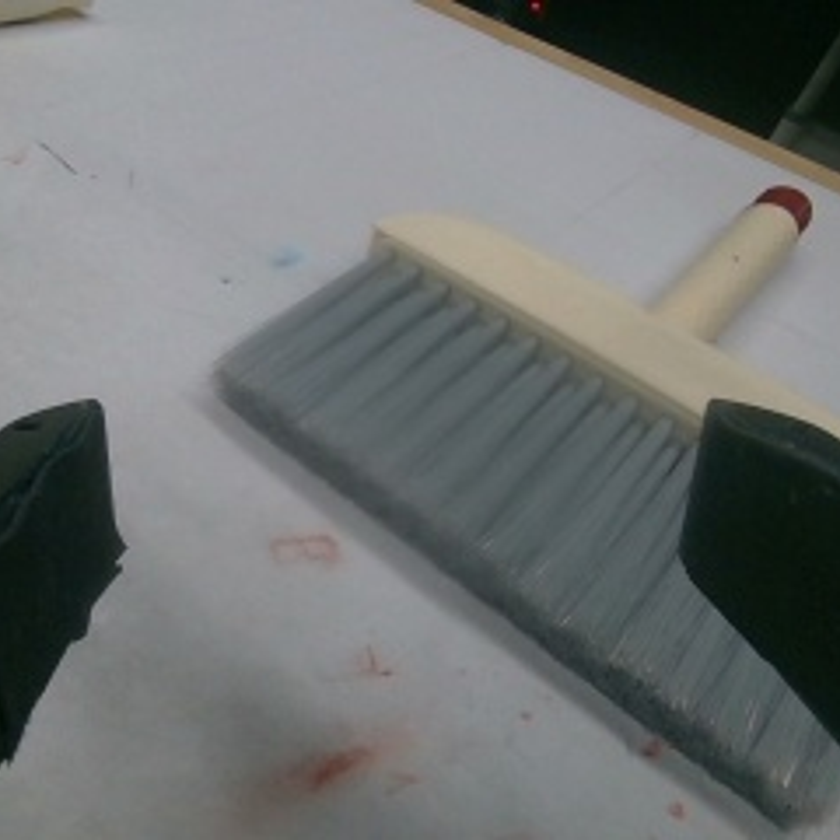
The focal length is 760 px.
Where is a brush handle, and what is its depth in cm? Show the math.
Position in the image: (733, 267)
Opposite edges: (716, 242), (762, 285)
Size in the image = √((762 − 716)² + (285 − 242)²) = 63 px
True size ≈ 2.1 cm
Depth = focal length × true size / size in the image = 760 × 2.1 / 63 = 25.3 cm
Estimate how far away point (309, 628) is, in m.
0.15
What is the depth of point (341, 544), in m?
0.16
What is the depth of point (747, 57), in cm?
146.4
